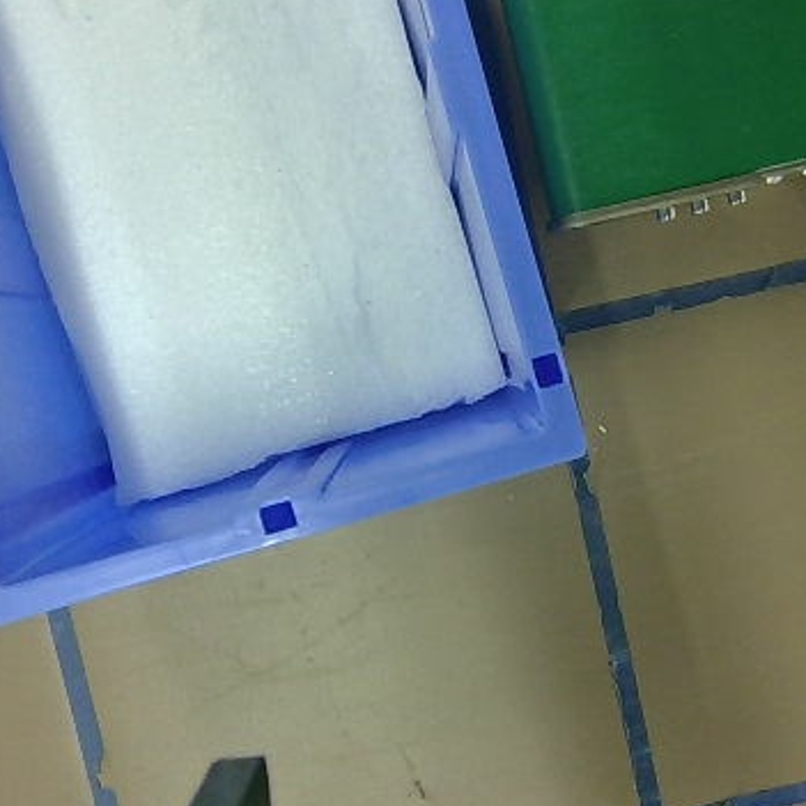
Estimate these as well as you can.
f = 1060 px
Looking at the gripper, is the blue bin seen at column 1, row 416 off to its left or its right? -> left
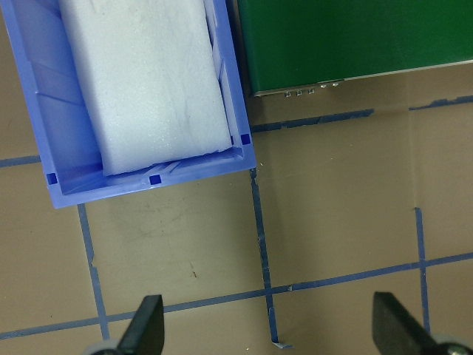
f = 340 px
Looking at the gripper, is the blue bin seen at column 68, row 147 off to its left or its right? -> left
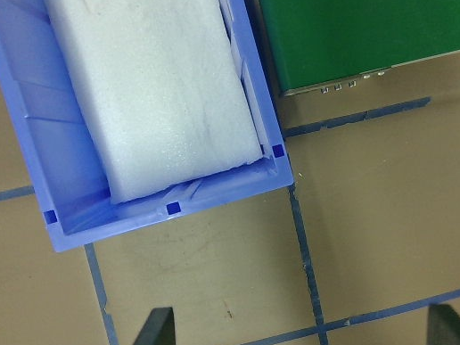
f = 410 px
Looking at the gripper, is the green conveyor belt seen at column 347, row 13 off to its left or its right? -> right
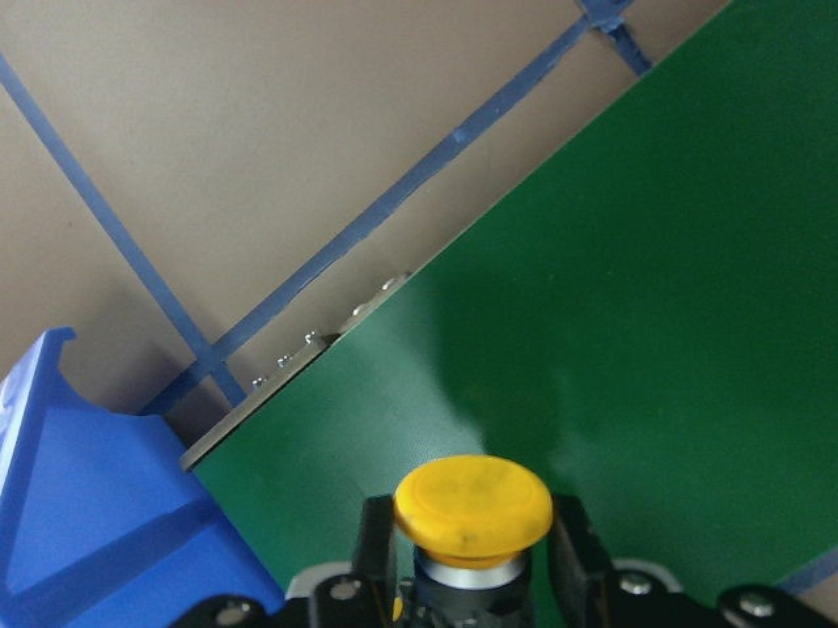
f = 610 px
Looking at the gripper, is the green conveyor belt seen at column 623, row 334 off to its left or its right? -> right
